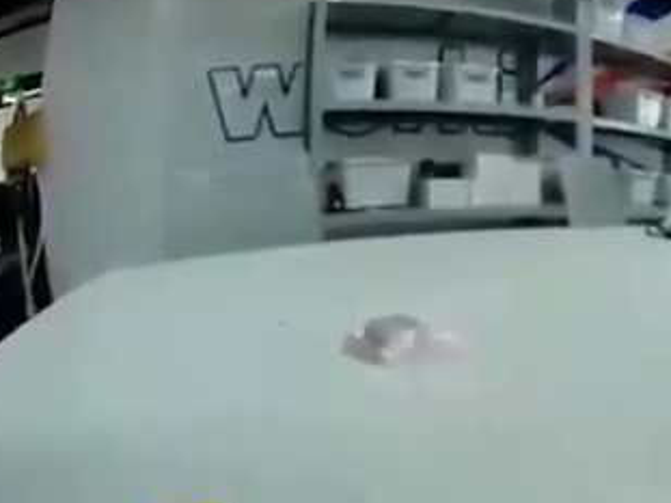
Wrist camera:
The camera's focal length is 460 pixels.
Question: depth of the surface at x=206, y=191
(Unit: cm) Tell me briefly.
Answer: The depth of the surface at x=206, y=191 is 224 centimeters.

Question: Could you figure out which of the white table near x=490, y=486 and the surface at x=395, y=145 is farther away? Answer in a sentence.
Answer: Out of the white table near x=490, y=486 and the surface at x=395, y=145, the one further from the camera is the surface at x=395, y=145.

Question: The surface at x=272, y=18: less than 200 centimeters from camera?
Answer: no

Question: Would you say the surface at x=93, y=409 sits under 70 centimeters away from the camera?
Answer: yes

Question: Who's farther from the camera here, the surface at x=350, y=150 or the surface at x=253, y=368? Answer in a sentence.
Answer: Of the surface at x=350, y=150 and the surface at x=253, y=368, the one with the larger depth is the surface at x=350, y=150.

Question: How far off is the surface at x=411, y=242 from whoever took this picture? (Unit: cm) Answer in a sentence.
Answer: The camera is separated from the surface at x=411, y=242 by 106 centimeters.

